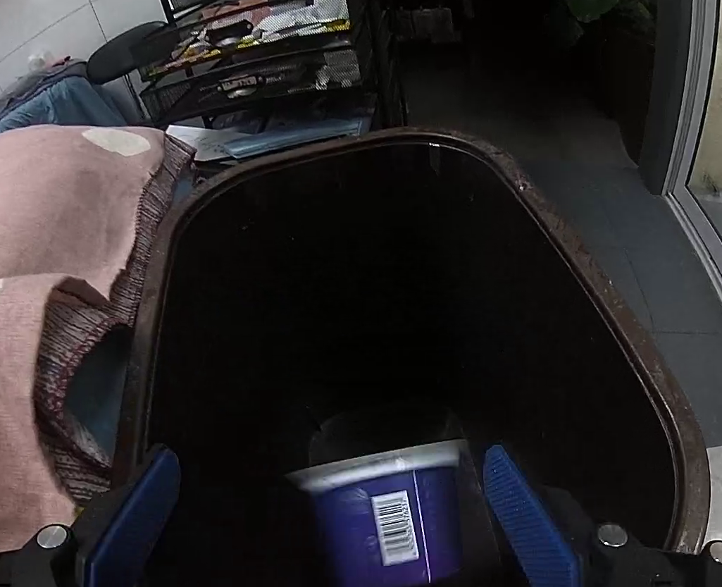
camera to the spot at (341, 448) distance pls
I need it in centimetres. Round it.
44 cm from the camera.

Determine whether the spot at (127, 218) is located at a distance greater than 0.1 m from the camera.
Yes

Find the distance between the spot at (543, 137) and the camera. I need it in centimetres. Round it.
It's roughly 159 cm from the lens.

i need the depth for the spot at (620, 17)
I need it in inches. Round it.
The camera is 50 in from the spot at (620, 17).

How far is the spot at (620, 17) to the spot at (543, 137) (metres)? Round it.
Somewhere around 0.68 m.

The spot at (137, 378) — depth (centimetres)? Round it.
Its depth is about 16 cm.

